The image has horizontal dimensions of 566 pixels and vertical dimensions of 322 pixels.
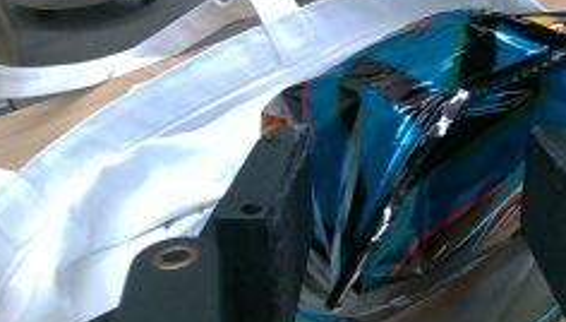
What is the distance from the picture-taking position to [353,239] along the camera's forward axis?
9.8cm

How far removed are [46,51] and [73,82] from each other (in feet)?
4.644

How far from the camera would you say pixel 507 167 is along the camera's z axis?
0.106m

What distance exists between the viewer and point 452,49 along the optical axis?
0.114 metres

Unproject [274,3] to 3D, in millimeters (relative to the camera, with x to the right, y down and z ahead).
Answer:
(-4, -96, 317)

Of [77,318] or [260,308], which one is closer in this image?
[260,308]

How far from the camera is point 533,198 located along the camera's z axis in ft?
0.298

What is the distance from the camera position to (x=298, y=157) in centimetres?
9.2

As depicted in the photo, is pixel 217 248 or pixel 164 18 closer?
pixel 217 248

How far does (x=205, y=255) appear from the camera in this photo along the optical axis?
7.0cm

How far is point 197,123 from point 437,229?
23.0 cm

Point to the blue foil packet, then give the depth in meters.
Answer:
(480, 106), 0.093 meters

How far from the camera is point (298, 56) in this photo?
0.319 meters

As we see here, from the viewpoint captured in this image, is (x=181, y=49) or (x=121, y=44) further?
(x=121, y=44)

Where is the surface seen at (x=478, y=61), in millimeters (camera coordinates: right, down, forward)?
(41, -21, 103)

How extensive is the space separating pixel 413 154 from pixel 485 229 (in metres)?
0.040

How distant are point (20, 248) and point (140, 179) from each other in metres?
0.069

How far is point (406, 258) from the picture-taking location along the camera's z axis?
0.107m
